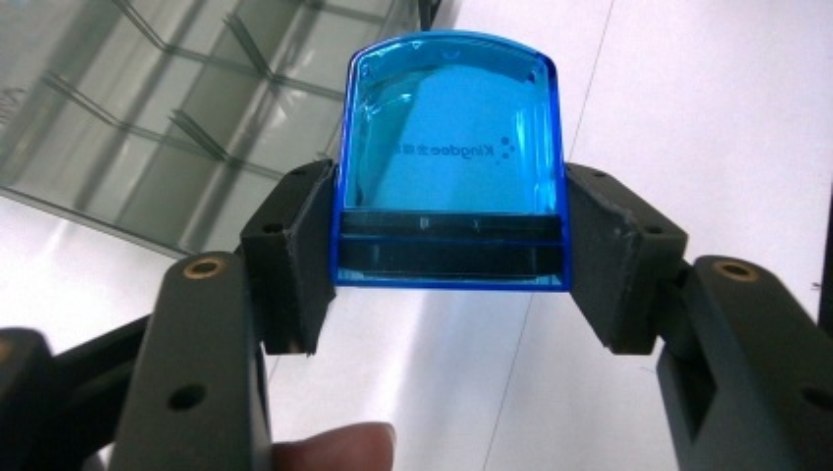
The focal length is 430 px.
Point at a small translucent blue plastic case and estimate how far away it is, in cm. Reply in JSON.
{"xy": [452, 220], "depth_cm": 9.4}
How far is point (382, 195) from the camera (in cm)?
10.1
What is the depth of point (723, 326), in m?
0.062
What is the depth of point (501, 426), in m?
0.166
